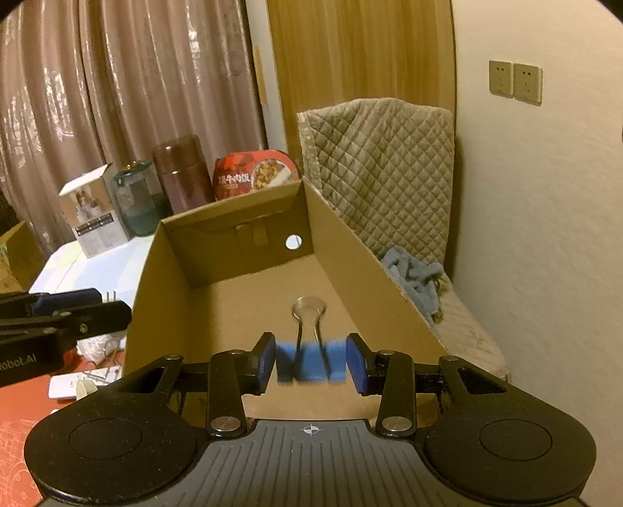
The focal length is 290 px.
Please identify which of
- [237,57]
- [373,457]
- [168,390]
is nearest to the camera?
[373,457]

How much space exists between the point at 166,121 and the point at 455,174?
1304 mm

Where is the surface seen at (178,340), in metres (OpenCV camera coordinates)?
(-0.151, 0.080, 0.306)

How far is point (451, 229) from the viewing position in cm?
88.6

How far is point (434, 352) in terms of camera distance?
0.549ft

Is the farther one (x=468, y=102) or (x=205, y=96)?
(x=205, y=96)

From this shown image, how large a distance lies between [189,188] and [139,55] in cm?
114.5

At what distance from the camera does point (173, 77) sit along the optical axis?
42.17 inches

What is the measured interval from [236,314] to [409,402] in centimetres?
34.5

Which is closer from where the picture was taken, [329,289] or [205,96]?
[329,289]

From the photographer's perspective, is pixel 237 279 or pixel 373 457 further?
pixel 237 279

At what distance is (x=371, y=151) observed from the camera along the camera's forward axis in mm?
642

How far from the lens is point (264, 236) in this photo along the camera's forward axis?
0.419 meters

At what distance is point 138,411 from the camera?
0.179 ft

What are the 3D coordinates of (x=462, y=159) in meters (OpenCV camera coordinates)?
(0.449, -0.324, 0.728)

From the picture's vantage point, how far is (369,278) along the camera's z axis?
0.837ft

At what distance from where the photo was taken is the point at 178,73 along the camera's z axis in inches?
42.15

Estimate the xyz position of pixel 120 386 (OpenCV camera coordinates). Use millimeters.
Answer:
(-54, 33, 66)

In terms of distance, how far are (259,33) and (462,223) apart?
87.7 cm

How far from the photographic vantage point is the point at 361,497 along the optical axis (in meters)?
0.038

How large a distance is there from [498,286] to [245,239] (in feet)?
2.311

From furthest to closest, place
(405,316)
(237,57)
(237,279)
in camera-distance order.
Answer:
(237,57), (237,279), (405,316)

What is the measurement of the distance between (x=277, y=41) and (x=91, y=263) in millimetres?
667
